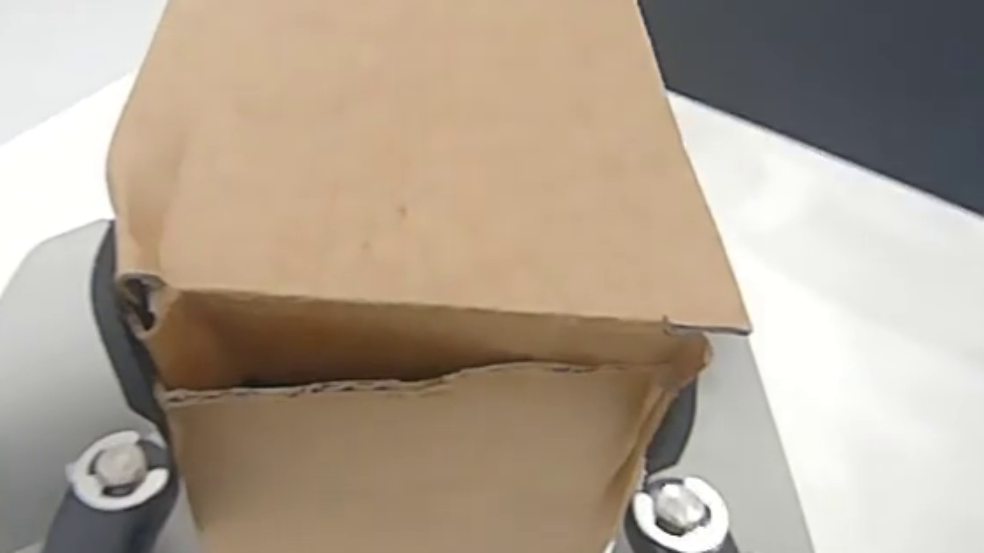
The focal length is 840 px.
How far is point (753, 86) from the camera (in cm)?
102.7
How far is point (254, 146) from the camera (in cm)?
11.3
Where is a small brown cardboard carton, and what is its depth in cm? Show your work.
Location: (424, 272)
Opposite edges: (120, 279), (729, 266)
Apparent span = √((729 - 120)² + (279 - 266)²) = 609 px
Real span ≈ 7.5 cm
Depth = focal length · real span / apparent span = 840 · 7.5 / 609 = 10.3 cm
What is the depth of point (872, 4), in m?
0.902
